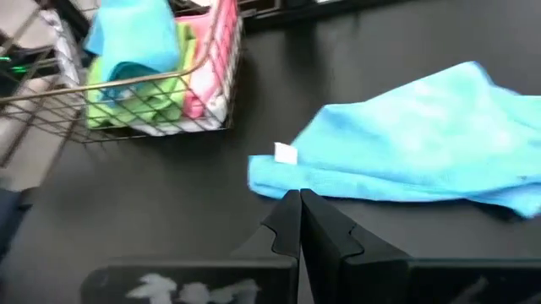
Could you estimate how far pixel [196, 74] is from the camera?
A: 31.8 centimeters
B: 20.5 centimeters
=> A: 31.8 centimeters
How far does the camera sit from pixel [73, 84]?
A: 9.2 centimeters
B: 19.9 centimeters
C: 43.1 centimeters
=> C: 43.1 centimeters
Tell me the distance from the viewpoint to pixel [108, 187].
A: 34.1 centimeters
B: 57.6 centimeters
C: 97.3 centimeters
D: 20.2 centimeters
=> A: 34.1 centimeters
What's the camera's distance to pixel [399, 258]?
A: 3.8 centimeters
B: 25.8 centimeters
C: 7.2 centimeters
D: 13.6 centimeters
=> A: 3.8 centimeters
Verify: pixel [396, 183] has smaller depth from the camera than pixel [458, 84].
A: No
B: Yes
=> B: Yes
